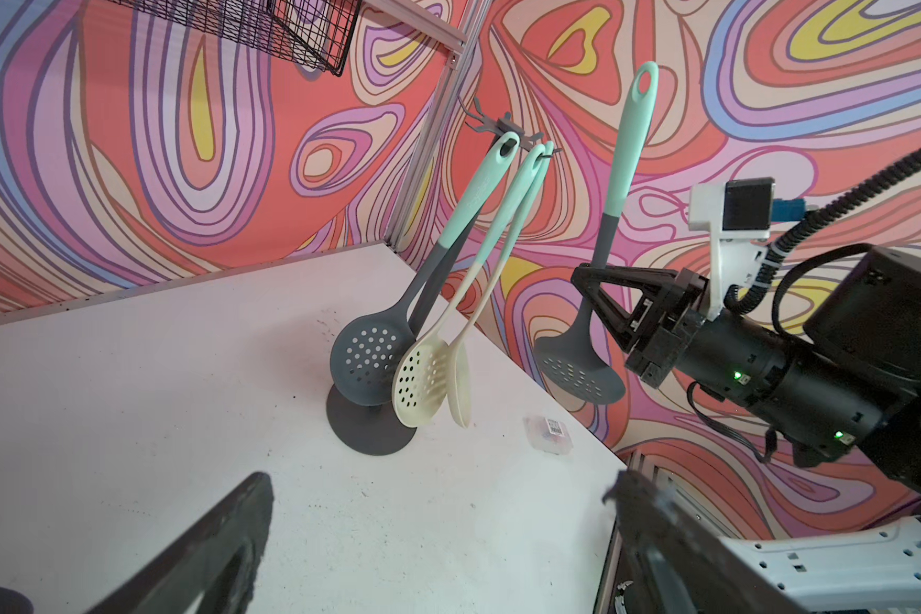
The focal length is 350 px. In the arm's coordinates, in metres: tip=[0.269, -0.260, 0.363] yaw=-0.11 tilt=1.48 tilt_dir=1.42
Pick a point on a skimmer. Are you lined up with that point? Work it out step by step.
Skimmer: at (629, 148)
Going straight down, the gripper lands: below the picture
Gap right in the picture ≈ 0.125 m
Gap up in the picture ≈ 0.247 m
Picture right, in the arm's axes = (cos(yaw), sin(yaw)) = (cos(-0.11), sin(-0.11)) = (0.994, -0.110)
Picture up, in the arm's axes = (-sin(yaw), cos(yaw)) = (0.110, 0.994)
Move = gap right · picture right + gap up · picture up = 0.125 · (0.994, -0.110) + 0.247 · (0.110, 0.994) = (0.151, 0.232) m
New position = tip + move = (0.269, -0.260) + (0.151, 0.232) = (0.420, -0.028) m
Length of the move = √(0.151² + 0.232²) = 0.277 m
Lined up (within 0.02 m)? 0.277 ≥ 0.02, so no
